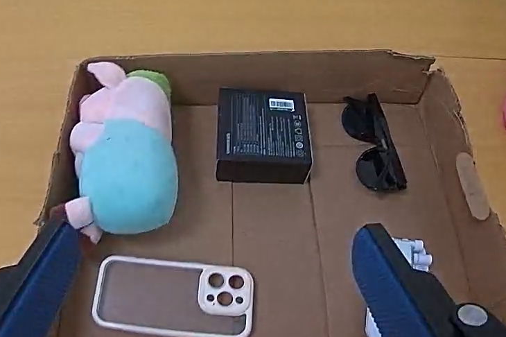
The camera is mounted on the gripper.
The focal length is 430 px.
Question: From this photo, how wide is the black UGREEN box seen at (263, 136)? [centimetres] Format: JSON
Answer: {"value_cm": 10.0}

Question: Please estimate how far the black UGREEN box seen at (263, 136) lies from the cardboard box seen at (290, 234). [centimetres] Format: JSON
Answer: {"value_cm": 10.7}

